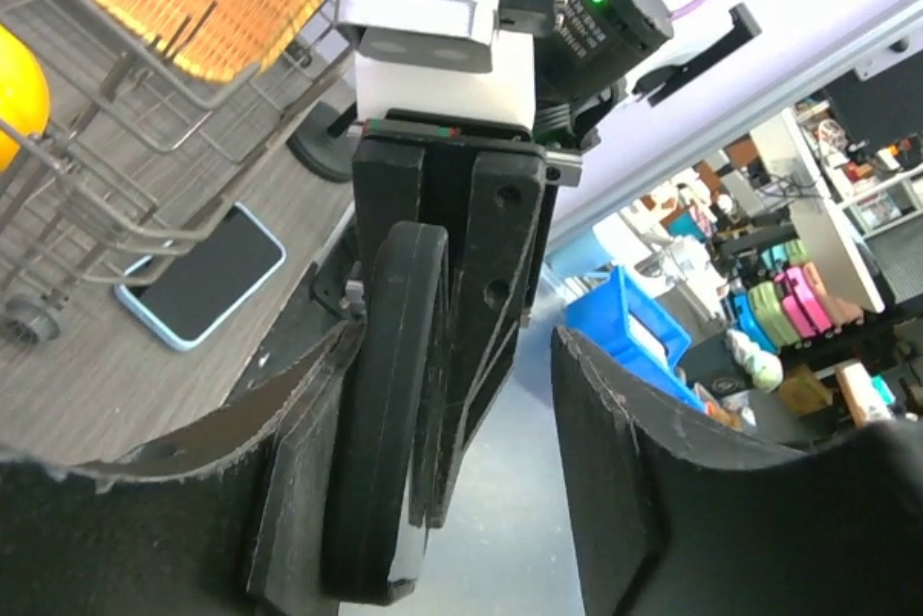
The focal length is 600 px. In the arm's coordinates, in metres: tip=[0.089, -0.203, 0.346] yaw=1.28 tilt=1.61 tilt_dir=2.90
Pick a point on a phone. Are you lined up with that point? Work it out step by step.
Phone: pixel (204, 285)
Where the gripper would land, going straight down: (9, 589)
Gap right in the picture ≈ 0.033 m
Gap up in the picture ≈ 0.225 m
Picture right, in the arm's axes = (cos(yaw), sin(yaw)) = (cos(1.28), sin(1.28)) = (0.287, 0.958)
Picture up, in the arm's axes = (-sin(yaw), cos(yaw)) = (-0.958, 0.287)
Move = gap right × picture right + gap up × picture up = 0.033 × (0.287, 0.958) + 0.225 × (-0.958, 0.287) = (-0.206, 0.096) m
New position = tip + move = (0.089, -0.203) + (-0.206, 0.096) = (-0.117, -0.107) m
Length of the move = √((-0.206)² + 0.096²) = 0.227 m
Lined up (within 0.02 m)? 0.227 ≥ 0.02, so no
